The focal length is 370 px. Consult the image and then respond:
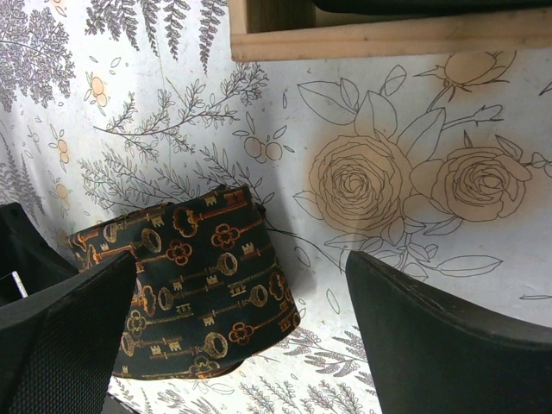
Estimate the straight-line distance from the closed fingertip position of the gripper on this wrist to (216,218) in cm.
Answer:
2.0

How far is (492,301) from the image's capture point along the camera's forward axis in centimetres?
13.9

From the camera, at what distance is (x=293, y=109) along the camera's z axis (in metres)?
0.151

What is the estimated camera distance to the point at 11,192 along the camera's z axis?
0.295 meters

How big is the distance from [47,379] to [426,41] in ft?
0.358

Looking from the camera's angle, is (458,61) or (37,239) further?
(37,239)

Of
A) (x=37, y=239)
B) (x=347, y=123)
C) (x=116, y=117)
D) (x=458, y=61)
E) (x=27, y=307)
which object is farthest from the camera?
(x=37, y=239)

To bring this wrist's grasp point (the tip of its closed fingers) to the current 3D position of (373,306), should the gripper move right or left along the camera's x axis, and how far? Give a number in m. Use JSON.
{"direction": "right", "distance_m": 0.045}

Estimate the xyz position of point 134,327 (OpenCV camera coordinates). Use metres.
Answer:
(-0.061, 0.052, 0.155)

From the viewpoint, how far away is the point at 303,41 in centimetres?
9.1

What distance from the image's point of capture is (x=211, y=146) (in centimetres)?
17.7

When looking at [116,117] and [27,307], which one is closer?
[27,307]

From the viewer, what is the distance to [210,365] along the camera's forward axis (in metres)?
0.149

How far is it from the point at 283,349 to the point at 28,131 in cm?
22.9

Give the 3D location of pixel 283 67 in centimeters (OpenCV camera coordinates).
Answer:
(0.3, -5.5, 14.8)

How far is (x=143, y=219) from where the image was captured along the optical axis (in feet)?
0.488

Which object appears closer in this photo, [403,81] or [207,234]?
[403,81]

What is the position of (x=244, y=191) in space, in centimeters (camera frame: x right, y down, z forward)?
(-1.4, -0.6, 16.0)

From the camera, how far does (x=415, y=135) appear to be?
0.133m

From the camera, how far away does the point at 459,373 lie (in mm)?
75

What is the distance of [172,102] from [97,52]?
56 millimetres

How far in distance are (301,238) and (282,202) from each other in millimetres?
18

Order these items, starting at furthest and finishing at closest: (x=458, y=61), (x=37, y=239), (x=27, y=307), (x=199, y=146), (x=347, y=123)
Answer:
1. (x=37, y=239)
2. (x=199, y=146)
3. (x=347, y=123)
4. (x=458, y=61)
5. (x=27, y=307)

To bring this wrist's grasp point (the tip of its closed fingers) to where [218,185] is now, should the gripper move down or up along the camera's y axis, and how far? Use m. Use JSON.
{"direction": "up", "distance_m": 0.031}

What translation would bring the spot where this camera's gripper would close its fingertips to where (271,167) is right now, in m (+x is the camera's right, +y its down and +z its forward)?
(0.011, -0.037, 0.017)

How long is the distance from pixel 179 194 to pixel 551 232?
0.158 metres

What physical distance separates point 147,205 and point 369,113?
13.7 cm
